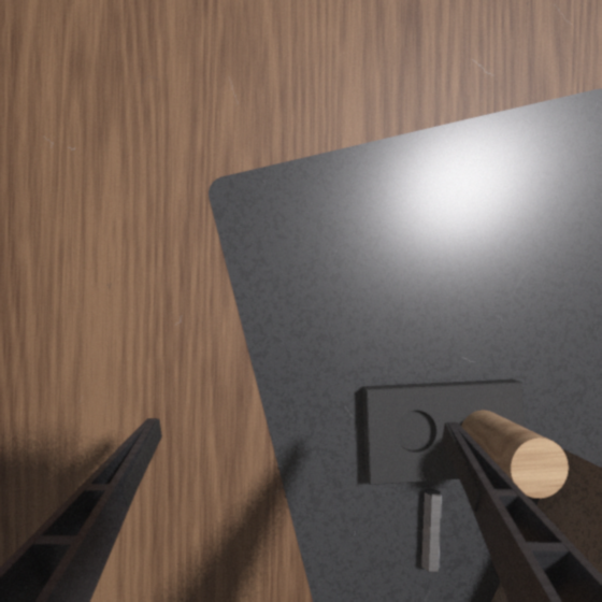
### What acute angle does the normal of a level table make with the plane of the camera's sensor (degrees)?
86

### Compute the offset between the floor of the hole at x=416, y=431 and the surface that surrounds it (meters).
0.004

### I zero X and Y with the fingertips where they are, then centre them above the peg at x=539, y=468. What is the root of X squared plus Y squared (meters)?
0.088

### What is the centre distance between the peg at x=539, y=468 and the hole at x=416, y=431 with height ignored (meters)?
0.030

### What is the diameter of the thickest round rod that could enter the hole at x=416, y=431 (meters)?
0.019

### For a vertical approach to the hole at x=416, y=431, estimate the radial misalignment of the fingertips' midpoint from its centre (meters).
0.058

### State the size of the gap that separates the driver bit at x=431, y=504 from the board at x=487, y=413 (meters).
0.007

